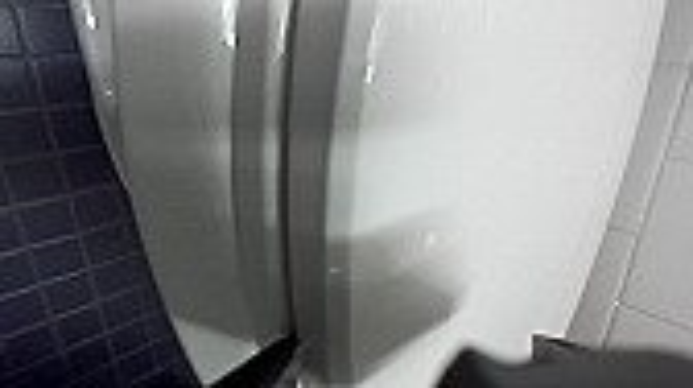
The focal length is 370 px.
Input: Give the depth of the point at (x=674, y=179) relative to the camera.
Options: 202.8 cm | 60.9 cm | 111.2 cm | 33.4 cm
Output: 33.4 cm
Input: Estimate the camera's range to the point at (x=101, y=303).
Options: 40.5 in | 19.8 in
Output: 19.8 in
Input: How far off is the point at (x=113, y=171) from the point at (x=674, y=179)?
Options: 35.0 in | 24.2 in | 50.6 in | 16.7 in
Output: 24.2 in
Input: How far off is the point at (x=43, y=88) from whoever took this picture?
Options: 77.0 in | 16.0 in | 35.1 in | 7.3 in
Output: 16.0 in
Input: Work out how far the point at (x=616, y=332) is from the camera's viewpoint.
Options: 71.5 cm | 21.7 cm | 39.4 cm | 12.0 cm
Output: 39.4 cm
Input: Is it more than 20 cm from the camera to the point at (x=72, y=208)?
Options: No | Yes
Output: Yes
